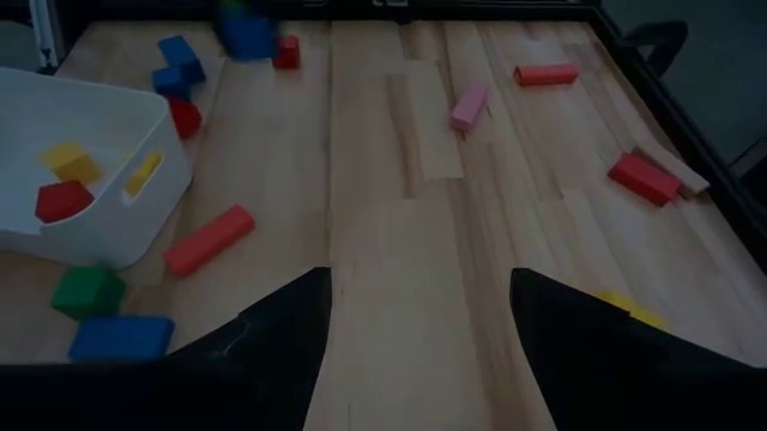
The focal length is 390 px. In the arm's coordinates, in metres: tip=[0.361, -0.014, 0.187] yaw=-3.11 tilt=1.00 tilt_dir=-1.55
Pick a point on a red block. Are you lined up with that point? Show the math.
Red block: at (230, 226)
Where the gripper would land if lowered vertically: (398, 416)
Error right in the picture ≈ -0.143 m
Error up in the picture ≈ 0.145 m
Picture right, in the arm's axes = (cos(yaw), sin(yaw)) = (cos(-3.11), sin(-3.11)) = (-1.000, -0.032)
Picture up, in the arm's axes = (-sin(yaw), cos(yaw)) = (0.032, -1.000)
Move = error right × picture right + error up × picture up = -0.143 × (-1.000, -0.032) + 0.145 × (0.032, -1.000) = (0.148, -0.140) m
Target = tip + move = (0.361, -0.014) + (0.148, -0.140) = (0.509, -0.154) m
Distance to move = √(0.148² + (-0.140)²) = 0.204 m
Lined up (within 0.02 m)? 0.204 ≥ 0.02, so no
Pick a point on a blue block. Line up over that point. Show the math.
Blue block: at (121, 339)
Where the gripper would land if lowered vertically: (398, 416)
Error right in the picture ≈ -0.197 m
Error up in the picture ≈ 0.045 m
Picture right, in the arm's axes = (cos(yaw), sin(yaw)) = (cos(-3.11), sin(-3.11)) = (-1.000, -0.032)
Picture up, in the arm's axes = (-sin(yaw), cos(yaw)) = (0.032, -1.000)
Move = error right × picture right + error up × picture up = -0.197 × (-1.000, -0.032) + 0.045 × (0.032, -1.000) = (0.198, -0.039) m
Target = tip + move = (0.361, -0.014) + (0.198, -0.039) = (0.559, -0.053) m
Distance to move = √(0.198² + (-0.039)²) = 0.202 m
Lined up before moving (within 0.02 m)? 0.202 ≥ 0.02, so no
